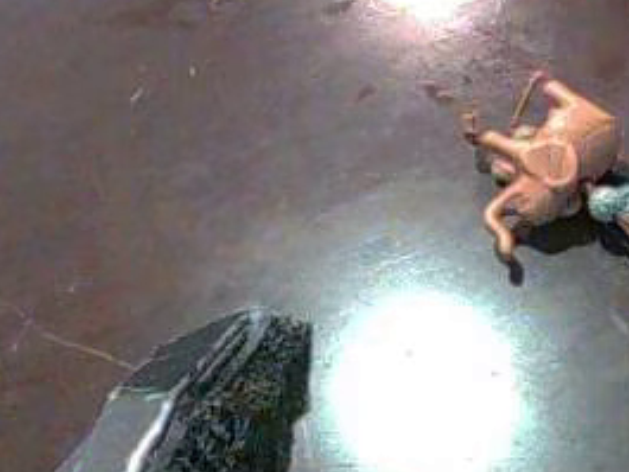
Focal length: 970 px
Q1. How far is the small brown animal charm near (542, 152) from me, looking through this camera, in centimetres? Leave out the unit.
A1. 18.4

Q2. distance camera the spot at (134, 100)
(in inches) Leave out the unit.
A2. 9.5

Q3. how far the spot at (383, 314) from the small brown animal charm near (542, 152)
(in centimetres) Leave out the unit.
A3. 4.4

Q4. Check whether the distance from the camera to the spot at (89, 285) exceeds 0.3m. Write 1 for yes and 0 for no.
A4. 0

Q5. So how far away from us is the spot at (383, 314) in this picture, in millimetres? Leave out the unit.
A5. 189

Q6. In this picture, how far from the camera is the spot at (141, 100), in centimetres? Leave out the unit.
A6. 24.1

